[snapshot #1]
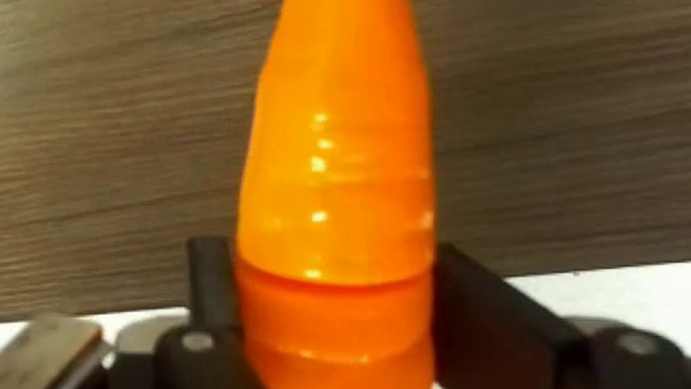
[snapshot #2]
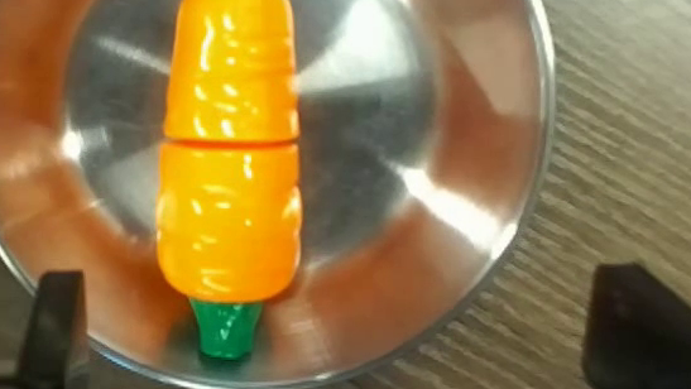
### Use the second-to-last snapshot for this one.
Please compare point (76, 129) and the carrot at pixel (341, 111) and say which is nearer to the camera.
Between point (76, 129) and the carrot at pixel (341, 111), the one closer to the camera is the carrot at pixel (341, 111).

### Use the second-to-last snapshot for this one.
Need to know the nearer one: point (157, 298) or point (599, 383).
In the depth comparison of point (157, 298) and point (599, 383), the closer one is point (599, 383).

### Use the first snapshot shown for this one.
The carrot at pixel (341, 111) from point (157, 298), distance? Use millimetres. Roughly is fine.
As the crow flies, the carrot at pixel (341, 111) to point (157, 298) is 241 millimetres.

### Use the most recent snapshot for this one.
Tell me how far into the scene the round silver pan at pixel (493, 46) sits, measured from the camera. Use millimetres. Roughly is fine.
The estimated depth of the round silver pan at pixel (493, 46) from the camera is 223 millimetres.

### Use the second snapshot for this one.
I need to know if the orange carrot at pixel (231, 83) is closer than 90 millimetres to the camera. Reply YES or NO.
NO

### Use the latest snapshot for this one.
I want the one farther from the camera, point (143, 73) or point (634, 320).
Of point (143, 73) and point (634, 320), the one sitting further away is point (143, 73).

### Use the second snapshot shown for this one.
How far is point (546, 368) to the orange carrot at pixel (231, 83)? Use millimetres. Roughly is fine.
The distance separating point (546, 368) and the orange carrot at pixel (231, 83) is roughly 122 millimetres.

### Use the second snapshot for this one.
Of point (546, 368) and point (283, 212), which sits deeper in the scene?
Comparing point (283, 212) and point (546, 368), the more distant object is point (546, 368).

